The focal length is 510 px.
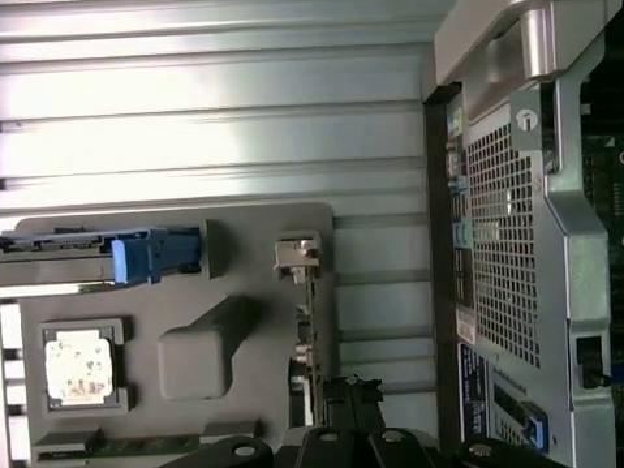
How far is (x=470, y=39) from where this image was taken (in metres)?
0.242

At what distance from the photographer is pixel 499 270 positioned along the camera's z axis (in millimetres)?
260

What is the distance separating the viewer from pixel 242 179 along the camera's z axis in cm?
36.0

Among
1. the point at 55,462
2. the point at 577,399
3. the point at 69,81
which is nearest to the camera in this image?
the point at 577,399

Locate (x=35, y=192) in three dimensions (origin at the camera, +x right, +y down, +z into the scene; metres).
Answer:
(-0.193, -0.029, 0.361)

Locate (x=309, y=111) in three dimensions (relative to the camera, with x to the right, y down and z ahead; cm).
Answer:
(-0.2, -8.5, 35.9)

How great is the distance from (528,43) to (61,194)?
30.9cm

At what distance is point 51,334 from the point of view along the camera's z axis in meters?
0.342

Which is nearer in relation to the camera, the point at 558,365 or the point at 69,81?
the point at 558,365

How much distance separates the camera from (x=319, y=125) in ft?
1.177

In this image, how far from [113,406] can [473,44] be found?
31.0 cm

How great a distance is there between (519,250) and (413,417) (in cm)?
17.6

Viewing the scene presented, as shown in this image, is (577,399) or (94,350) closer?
(577,399)

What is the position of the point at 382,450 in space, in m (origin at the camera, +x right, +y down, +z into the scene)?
(0.014, 0.044, 0.103)

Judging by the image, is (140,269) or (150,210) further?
(150,210)

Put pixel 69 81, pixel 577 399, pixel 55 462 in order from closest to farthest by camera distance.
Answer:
pixel 577 399
pixel 55 462
pixel 69 81

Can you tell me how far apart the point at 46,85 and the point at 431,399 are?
1.143 feet

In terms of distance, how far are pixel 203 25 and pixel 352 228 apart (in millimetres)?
174

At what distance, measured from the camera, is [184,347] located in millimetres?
215

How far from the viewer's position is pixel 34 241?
20.7cm

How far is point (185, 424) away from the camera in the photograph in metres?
0.356

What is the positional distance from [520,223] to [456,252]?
0.105 meters

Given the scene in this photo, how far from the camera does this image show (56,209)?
361 millimetres
